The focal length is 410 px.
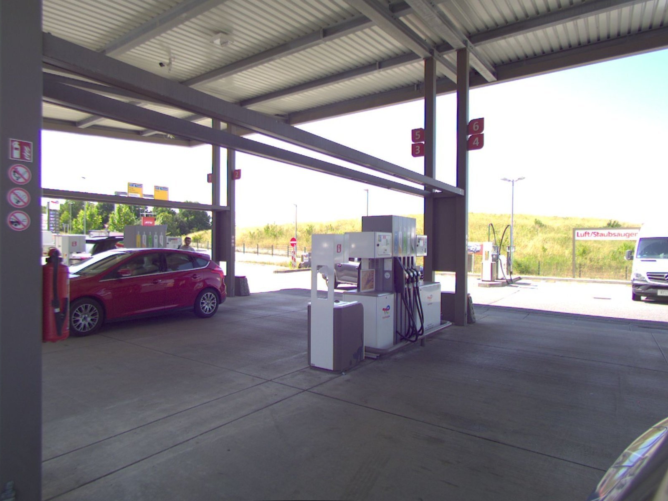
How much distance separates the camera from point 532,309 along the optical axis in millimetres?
11053

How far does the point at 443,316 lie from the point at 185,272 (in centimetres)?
533

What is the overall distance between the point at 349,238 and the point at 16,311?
5327 millimetres

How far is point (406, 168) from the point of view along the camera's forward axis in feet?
20.1

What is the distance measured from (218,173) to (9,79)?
1127 cm

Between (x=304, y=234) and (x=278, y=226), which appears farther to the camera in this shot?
(x=278, y=226)

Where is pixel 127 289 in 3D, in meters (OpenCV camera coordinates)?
(-3.72, 0.68, 7.21)

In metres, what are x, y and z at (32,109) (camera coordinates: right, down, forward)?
(-1.57, -0.71, 2.05)

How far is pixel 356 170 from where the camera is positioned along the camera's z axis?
629cm

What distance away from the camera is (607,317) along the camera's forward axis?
10.3 m

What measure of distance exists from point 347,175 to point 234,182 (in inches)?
283

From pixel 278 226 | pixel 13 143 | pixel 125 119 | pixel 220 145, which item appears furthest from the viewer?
pixel 278 226

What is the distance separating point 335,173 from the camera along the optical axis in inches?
235

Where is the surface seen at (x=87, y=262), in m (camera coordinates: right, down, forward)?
(-4.94, 0.24, 8.01)

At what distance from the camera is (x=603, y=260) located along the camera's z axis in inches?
1602

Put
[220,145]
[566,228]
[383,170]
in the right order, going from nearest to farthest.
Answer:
1. [220,145]
2. [383,170]
3. [566,228]

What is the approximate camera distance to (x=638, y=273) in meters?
14.1

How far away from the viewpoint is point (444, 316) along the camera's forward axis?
9.38 meters

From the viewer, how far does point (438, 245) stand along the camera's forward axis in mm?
9177

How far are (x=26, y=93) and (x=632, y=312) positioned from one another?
13181 mm

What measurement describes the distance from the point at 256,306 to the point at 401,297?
17.4 ft

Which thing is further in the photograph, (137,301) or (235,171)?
(235,171)

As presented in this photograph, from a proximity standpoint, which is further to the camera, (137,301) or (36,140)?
(137,301)
